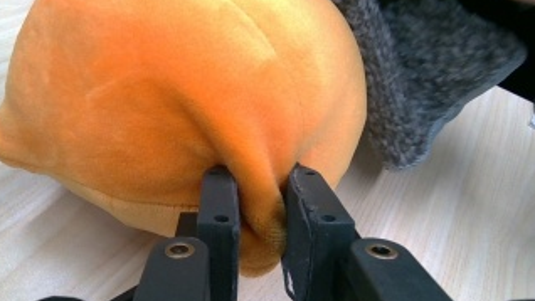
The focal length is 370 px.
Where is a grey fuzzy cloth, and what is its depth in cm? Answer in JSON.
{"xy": [441, 54], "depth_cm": 16.1}
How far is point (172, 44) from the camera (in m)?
0.083
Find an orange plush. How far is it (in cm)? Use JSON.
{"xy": [184, 73], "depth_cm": 8.3}
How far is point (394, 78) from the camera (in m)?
0.169
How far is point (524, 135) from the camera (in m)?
0.277
